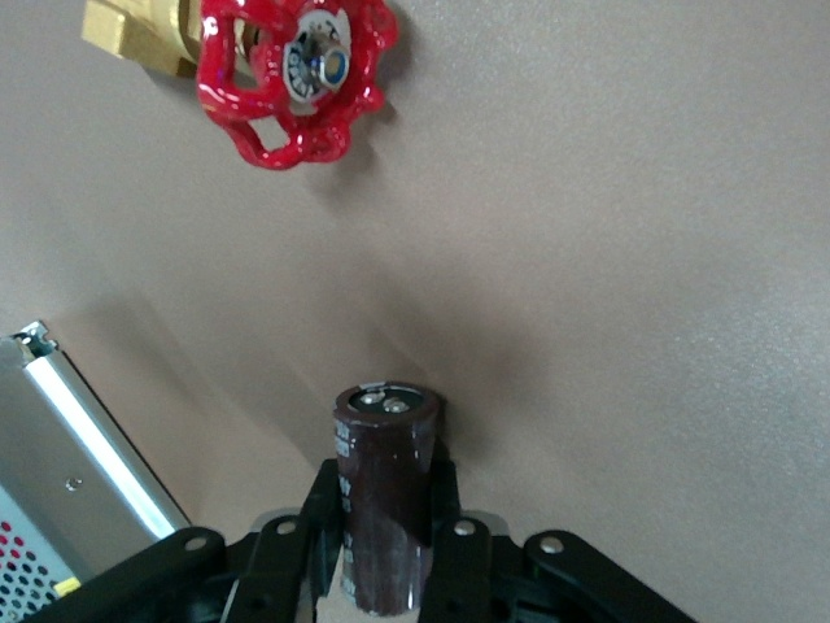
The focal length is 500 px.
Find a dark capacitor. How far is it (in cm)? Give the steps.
Pixel: (385, 487)
Edges: (341, 498), (429, 498)
Size in the image = 429 − 341 = 88 px
True size ≈ 2.5 cm
Distance from the camera = focal length × true size ÷ size in the image = 500 × 2.5 ÷ 88 = 14.2 cm
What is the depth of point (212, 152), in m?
0.15
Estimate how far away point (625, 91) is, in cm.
12.1
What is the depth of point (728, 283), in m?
0.13
